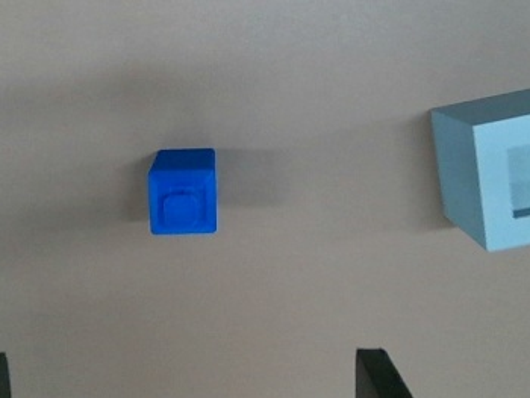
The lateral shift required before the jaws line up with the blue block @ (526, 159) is 8.4 in to the right.
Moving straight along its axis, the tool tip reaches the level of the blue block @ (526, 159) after 9.6 in.
